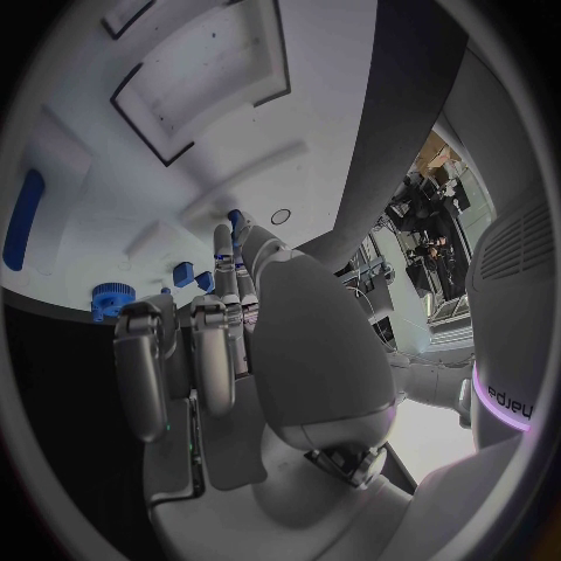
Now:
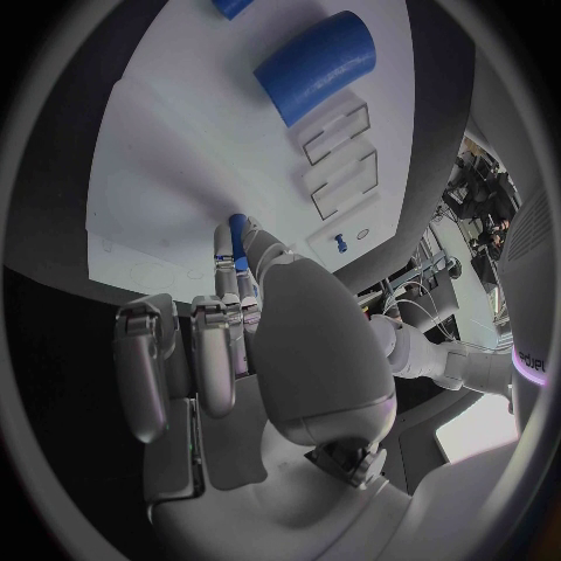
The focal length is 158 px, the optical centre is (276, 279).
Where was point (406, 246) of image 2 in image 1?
[345, 246]
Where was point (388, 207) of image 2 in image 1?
[323, 180]
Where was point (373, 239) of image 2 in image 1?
[301, 229]
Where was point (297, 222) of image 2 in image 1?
[148, 183]
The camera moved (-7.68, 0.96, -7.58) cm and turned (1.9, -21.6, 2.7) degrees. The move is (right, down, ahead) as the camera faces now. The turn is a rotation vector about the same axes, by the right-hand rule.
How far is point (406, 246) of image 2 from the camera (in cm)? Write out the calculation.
In image 1: (345, 246)
Lens distortion: too large to triangulate
Depth ≈ 36.2 cm
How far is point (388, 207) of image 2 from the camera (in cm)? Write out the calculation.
In image 1: (323, 180)
Lens distortion: too large to triangulate
Depth ≈ 19.4 cm
